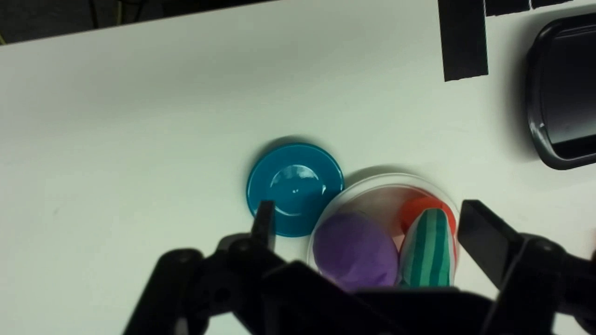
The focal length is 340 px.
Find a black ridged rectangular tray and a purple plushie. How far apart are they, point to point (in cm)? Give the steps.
Black ridged rectangular tray: pixel (535, 126), depth ≈ 35.0 cm
Purple plushie: pixel (353, 251), depth ≈ 30.3 cm
Offset in the image plane ≈ 22.6 cm
Depth offset = 35.0 - 30.3 = 4.7 cm
Distance = sqrt(offset in the image plane^2 + depth offset^2) = sqrt(22.6^2 + 4.7^2) = 23.1 cm
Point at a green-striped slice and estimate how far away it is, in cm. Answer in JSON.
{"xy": [428, 246], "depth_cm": 29.2}
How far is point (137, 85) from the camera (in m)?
0.319
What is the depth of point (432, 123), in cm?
36.5
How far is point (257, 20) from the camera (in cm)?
32.4
